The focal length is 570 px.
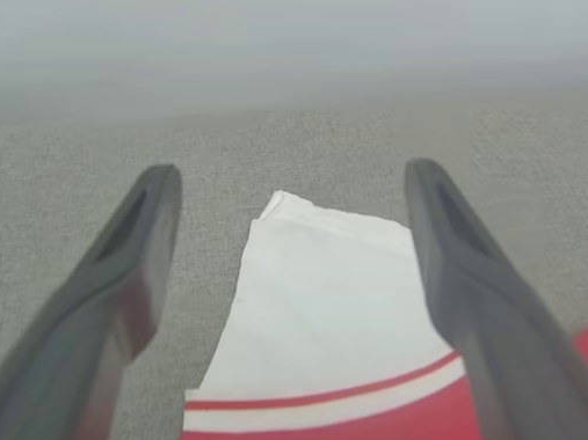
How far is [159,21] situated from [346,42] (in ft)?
0.565

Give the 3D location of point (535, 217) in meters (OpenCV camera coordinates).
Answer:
(0.149, -0.002, 0.350)

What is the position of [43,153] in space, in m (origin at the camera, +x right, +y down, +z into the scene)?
(-0.155, -0.042, 0.356)

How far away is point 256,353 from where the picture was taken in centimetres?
28.6

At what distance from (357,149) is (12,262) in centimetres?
21.1

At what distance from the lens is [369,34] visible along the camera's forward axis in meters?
0.521

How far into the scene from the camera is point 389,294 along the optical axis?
0.310m

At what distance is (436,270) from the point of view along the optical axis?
0.286 feet

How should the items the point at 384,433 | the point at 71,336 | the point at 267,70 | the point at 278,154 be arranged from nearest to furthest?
the point at 71,336
the point at 384,433
the point at 278,154
the point at 267,70

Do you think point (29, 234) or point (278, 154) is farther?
point (278, 154)

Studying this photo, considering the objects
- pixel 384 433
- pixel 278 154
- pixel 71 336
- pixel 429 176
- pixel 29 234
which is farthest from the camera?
pixel 278 154

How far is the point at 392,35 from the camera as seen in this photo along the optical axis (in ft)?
1.721

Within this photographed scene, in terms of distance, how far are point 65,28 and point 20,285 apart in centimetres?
26.9

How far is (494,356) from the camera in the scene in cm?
7.3

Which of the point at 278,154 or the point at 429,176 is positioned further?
the point at 278,154

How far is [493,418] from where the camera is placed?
0.072m

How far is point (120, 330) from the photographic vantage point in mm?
81

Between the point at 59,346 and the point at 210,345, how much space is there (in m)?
0.219

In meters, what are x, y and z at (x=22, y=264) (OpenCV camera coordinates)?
(-0.141, 0.022, 0.306)

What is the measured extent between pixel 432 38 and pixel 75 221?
0.376 m

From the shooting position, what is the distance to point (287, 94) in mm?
573

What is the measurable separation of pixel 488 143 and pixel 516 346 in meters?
0.341

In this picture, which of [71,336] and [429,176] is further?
[429,176]
